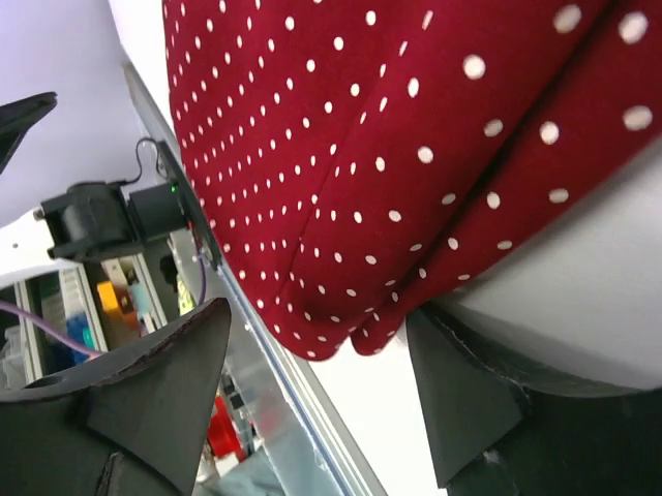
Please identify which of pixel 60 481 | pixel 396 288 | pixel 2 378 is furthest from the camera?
pixel 2 378

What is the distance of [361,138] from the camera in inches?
3.68

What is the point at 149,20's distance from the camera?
0.297 m

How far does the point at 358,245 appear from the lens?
10.8 cm

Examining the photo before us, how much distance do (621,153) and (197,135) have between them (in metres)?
0.168

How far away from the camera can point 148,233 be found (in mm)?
469

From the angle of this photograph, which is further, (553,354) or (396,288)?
(396,288)

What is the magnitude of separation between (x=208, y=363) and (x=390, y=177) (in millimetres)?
75

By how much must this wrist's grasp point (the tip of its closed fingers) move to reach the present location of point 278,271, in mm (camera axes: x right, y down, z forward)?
(-17, -11, 15)

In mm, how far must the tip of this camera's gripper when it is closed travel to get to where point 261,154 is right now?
60

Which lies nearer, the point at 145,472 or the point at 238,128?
the point at 145,472

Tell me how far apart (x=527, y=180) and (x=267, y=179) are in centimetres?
10.2

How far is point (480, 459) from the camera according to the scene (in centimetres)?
7.5

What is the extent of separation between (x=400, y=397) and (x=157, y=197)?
15.53 inches

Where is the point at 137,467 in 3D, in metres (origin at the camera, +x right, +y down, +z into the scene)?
(-0.037, 0.041, 0.077)

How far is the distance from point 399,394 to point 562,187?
0.127m

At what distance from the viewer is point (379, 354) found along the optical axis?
179 mm

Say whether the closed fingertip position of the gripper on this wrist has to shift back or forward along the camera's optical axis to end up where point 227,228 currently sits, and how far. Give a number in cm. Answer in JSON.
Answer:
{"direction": "forward", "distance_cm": 4.7}

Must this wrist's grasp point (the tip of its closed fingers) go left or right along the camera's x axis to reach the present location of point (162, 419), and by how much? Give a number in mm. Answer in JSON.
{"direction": "left", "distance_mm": 32}

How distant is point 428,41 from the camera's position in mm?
71

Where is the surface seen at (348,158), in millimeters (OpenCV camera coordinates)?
(4, -23, 100)

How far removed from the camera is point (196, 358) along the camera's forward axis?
0.109 metres

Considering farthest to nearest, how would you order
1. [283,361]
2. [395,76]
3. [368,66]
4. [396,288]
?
[283,361]
[396,288]
[368,66]
[395,76]

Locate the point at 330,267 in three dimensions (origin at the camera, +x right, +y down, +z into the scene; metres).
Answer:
(-0.001, 0.005, 0.123)

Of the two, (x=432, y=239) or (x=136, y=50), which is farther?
(x=136, y=50)

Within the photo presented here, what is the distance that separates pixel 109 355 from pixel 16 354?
5.616 ft

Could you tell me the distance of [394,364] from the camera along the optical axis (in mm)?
169
